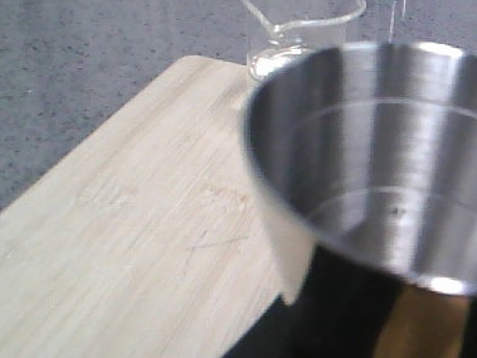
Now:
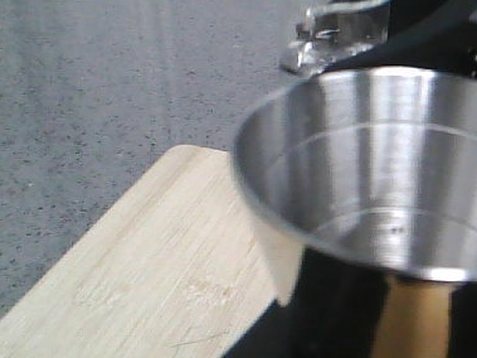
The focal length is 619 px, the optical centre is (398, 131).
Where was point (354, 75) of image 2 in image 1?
moved
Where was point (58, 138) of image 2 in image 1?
[59, 48]
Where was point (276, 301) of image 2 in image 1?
on the gripper
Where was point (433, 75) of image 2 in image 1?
moved
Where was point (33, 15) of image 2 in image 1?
out of view
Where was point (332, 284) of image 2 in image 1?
on the gripper
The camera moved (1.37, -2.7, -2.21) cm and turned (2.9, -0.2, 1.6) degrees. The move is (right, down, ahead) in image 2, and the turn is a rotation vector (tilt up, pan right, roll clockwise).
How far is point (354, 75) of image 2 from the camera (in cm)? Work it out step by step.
Match in image 1: it moved, so can't triangulate
Depth by eye ≈ 9.0 cm
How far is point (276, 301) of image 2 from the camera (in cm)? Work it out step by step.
Match in image 1: it moves with the camera, so can't triangulate
Depth by eye ≈ 9.5 cm
